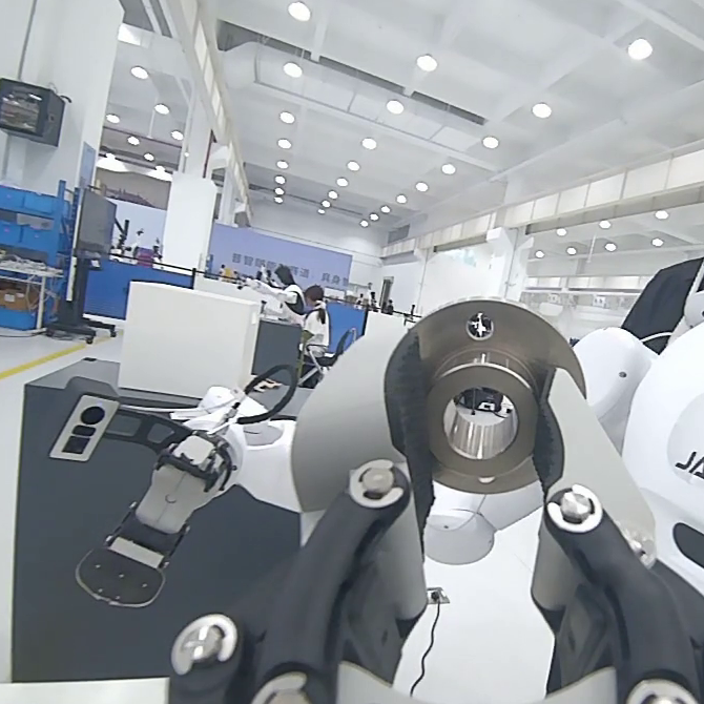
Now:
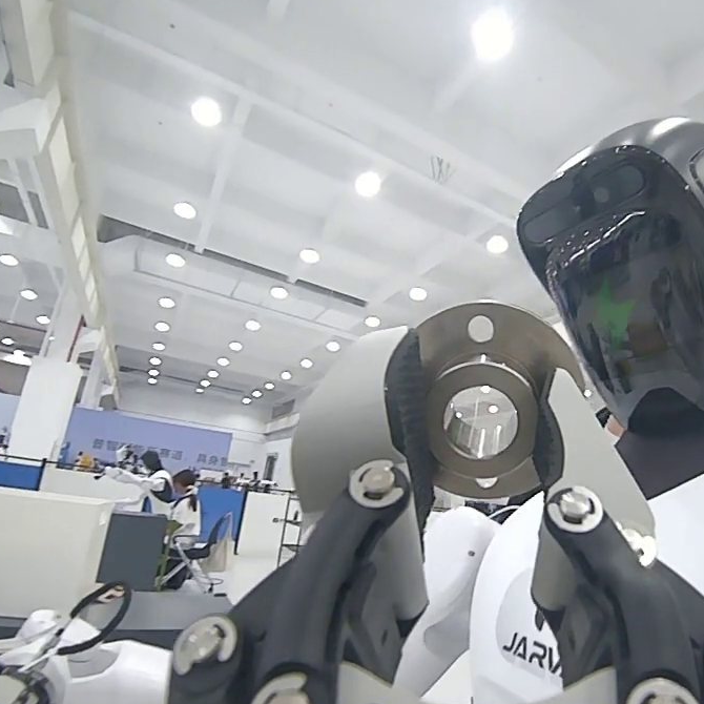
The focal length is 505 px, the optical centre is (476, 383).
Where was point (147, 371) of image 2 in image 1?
[273, 190]
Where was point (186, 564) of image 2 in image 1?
[318, 370]
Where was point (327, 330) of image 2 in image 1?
[443, 150]
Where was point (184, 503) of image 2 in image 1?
[314, 316]
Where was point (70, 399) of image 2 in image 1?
[209, 215]
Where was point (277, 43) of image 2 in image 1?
out of view
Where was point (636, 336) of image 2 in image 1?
out of view
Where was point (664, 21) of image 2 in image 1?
out of view
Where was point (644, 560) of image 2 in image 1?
on the gripper
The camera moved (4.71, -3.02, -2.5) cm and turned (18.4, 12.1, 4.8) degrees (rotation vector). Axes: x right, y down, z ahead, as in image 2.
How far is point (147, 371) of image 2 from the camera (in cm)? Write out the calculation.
Match in image 1: (273, 190)
Lens distortion: too large to triangulate
Depth by eye ≈ 734.4 cm
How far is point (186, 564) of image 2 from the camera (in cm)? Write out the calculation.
Match in image 1: (318, 370)
Lens distortion: too large to triangulate
Depth by eye ≈ 364.2 cm
